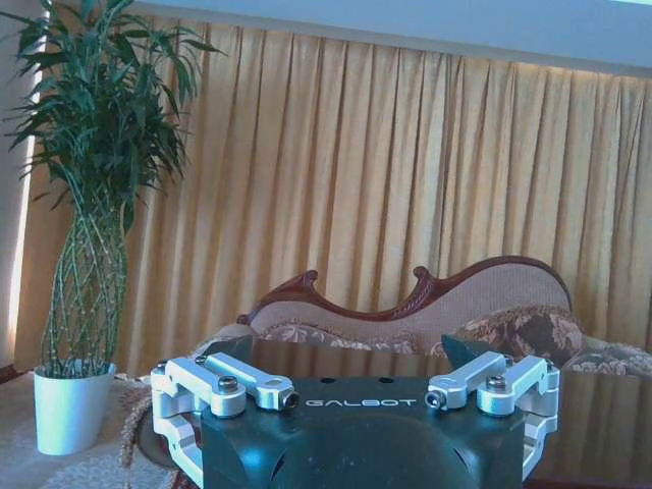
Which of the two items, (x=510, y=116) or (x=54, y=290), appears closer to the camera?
(x=54, y=290)

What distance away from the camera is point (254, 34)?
2.496 meters

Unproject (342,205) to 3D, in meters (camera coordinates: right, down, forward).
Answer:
(0.098, -0.275, 2.512)

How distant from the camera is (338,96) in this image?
252.2cm

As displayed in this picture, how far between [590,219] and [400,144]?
135.9 centimetres

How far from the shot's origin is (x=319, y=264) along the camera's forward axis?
2527 millimetres

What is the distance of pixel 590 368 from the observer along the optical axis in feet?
4.647

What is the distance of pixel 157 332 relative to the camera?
8.105 ft

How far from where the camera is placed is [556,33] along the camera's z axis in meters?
2.086

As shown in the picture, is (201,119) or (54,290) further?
(201,119)

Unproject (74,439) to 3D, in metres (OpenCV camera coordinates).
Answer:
(-1.114, 0.841, 1.758)

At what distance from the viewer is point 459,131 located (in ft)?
8.441

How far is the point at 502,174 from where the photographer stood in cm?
256.9

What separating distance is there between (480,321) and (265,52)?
2.017m

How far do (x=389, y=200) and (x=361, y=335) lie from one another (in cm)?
97.4

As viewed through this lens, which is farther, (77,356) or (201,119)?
(201,119)

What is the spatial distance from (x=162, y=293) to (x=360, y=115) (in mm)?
1659

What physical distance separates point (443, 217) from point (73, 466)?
2.301 metres

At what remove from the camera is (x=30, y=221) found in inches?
94.15

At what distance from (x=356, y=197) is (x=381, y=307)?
2.307 feet

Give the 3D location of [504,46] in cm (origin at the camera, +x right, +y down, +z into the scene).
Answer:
(101.7, -116.3, 228.2)
